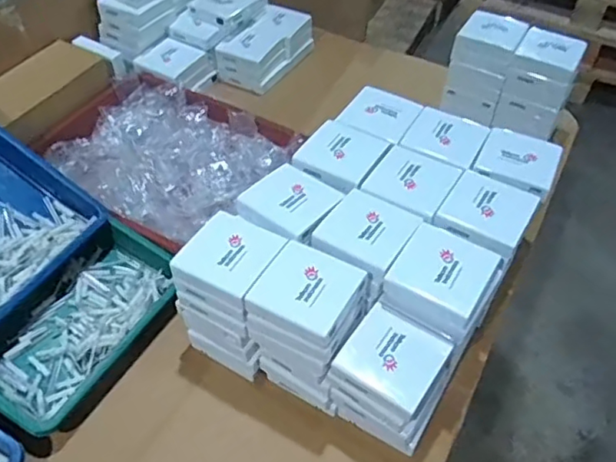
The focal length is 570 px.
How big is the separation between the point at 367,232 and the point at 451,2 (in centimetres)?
190.2

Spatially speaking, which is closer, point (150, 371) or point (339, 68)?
point (150, 371)

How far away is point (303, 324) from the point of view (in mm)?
504

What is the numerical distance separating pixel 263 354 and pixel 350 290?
126 mm

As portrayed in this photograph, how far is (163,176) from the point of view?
2.552 feet

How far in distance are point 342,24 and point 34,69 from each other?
1.777ft

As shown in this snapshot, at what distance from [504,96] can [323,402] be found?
1.747ft

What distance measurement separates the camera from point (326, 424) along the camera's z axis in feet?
1.95

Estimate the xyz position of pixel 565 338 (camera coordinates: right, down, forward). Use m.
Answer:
(0.695, 0.291, 1.546)

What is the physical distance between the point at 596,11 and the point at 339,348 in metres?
1.96

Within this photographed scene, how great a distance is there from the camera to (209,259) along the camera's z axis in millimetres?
551

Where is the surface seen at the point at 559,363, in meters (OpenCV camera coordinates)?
(0.658, 0.346, 1.499)

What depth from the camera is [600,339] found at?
1585mm

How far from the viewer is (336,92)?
1.04 meters

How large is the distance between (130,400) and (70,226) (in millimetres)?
226

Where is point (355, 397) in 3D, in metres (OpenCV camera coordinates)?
(0.045, 0.159, 0.544)

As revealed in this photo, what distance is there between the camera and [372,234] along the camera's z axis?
0.57 metres

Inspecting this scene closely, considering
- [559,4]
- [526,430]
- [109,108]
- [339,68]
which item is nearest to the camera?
[109,108]

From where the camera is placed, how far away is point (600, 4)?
192.0 centimetres

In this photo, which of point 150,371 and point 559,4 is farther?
point 559,4

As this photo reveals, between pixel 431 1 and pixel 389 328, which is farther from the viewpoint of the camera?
pixel 431 1

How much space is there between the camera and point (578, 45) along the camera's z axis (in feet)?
2.56

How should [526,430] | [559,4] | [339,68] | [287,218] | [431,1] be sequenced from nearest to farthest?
[287,218]
[339,68]
[526,430]
[559,4]
[431,1]
